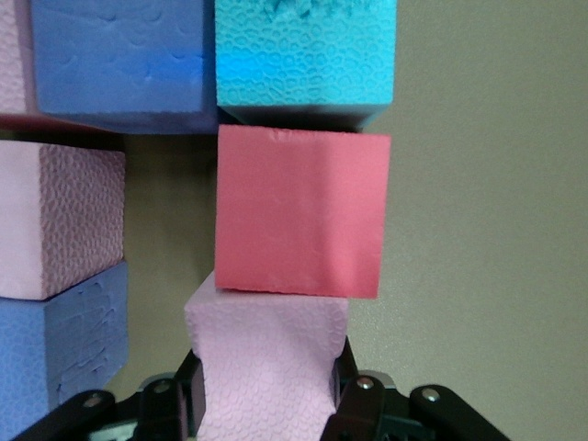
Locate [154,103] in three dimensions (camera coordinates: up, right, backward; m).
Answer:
(0.041, -0.049, -0.122)

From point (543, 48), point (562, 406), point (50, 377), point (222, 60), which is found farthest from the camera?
point (562, 406)

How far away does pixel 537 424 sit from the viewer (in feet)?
0.658

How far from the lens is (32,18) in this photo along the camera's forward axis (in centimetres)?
11.9

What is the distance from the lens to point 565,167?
181mm

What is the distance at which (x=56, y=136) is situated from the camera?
0.169 meters

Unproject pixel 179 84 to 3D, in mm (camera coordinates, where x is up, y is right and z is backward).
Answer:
(47, -40, -121)

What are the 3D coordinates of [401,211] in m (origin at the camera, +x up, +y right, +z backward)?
(0.005, 0.055, -0.186)

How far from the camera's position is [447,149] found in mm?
181

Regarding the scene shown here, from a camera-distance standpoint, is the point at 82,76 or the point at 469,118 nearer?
the point at 82,76

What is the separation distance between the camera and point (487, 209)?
0.184 m

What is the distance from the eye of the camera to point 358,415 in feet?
0.308

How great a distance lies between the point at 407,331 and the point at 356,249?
0.093 meters

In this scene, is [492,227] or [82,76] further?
[492,227]

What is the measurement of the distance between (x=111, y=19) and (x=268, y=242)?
9.3cm

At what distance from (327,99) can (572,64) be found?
0.142 metres

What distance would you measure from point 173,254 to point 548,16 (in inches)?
8.77

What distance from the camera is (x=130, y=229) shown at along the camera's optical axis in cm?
18.9

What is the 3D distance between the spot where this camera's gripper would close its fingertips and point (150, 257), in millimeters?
84

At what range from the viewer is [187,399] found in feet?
0.389

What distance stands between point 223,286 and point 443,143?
5.12 inches

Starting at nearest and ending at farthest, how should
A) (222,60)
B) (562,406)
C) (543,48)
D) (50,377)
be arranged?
(222,60) < (50,377) < (543,48) < (562,406)

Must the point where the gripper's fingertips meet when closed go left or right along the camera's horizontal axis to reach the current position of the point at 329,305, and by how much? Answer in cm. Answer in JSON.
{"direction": "right", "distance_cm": 2.3}

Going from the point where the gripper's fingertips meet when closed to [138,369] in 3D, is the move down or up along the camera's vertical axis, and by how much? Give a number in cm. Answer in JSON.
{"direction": "down", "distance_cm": 2.4}

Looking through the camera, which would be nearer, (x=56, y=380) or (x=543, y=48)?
(x=56, y=380)

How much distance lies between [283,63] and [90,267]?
0.409 feet

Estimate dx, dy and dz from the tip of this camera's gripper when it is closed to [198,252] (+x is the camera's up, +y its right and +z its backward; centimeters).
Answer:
(4.4, -4.1, -2.7)
